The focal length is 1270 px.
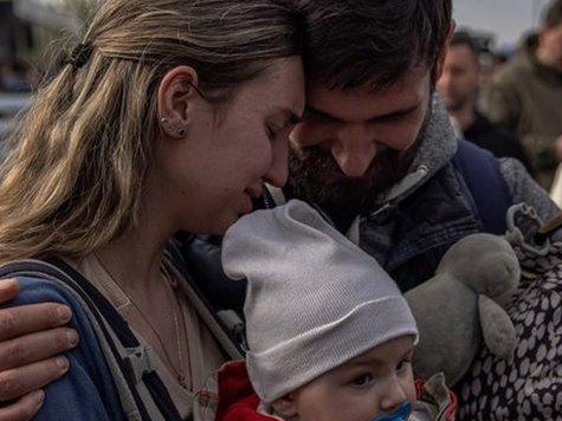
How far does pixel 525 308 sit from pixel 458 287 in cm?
11

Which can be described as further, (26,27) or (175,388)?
(26,27)

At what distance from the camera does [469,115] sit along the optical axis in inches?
205

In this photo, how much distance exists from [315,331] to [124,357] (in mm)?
236

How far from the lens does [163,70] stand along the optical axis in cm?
159

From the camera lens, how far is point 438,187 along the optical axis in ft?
6.58

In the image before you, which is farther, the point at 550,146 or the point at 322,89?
the point at 550,146

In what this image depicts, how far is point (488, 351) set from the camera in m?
1.78

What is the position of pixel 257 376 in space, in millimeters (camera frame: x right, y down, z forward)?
(-30, 213, 1629)

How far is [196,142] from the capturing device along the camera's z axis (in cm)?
162

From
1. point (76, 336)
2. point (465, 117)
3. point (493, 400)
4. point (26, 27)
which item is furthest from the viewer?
point (26, 27)

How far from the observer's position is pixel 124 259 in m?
1.68

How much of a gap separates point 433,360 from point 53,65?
0.67 meters

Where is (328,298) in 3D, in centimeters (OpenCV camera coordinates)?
(6, 11, 159)

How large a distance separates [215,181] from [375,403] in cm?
35

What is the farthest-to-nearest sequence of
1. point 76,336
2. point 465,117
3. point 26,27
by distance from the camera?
point 26,27 → point 465,117 → point 76,336

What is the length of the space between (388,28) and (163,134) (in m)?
0.39

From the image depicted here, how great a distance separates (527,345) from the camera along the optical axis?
1.75 m

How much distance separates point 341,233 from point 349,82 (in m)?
0.23

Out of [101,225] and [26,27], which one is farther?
[26,27]

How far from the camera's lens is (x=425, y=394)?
1.71 m

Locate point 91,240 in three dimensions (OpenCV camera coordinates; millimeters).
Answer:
(-237, 38, 1592)

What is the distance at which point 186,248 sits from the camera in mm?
1960
